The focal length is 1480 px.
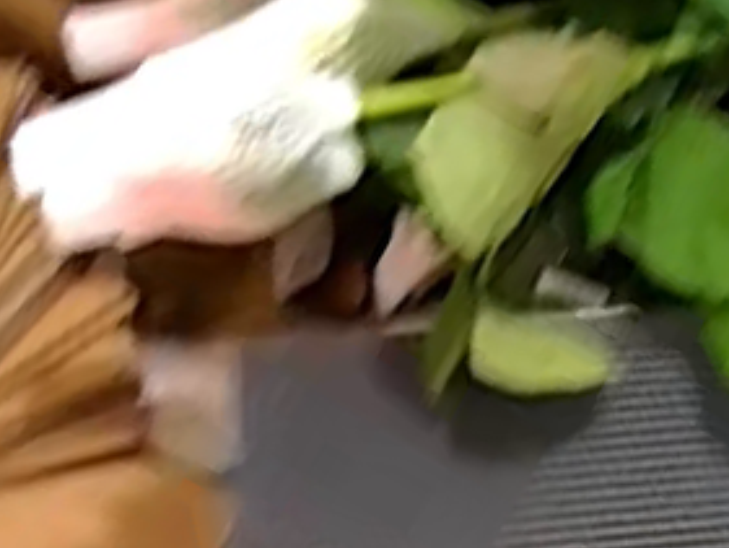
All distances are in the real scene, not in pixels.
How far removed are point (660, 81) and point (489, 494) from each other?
0.413 ft

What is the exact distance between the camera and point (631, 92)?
15.63 inches

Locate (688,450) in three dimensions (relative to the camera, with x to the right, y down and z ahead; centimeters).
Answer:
(9.0, 4.9, 40.5)

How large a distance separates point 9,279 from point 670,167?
12.20 inches

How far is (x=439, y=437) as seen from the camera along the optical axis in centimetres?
41.7

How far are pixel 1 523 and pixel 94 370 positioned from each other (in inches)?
2.79

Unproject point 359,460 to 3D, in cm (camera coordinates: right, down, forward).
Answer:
(-0.1, 5.2, 41.9)

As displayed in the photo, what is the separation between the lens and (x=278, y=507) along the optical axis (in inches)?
16.51

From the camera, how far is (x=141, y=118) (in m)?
0.40

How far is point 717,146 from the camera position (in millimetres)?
388

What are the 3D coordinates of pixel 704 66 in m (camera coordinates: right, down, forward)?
(0.097, -0.059, 0.414)

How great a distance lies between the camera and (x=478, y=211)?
0.36m

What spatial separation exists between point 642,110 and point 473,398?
0.306 feet

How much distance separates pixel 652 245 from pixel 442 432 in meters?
0.08

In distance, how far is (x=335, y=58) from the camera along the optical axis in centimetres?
39.8

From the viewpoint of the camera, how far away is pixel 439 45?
0.41 metres

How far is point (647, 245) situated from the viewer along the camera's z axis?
1.312ft
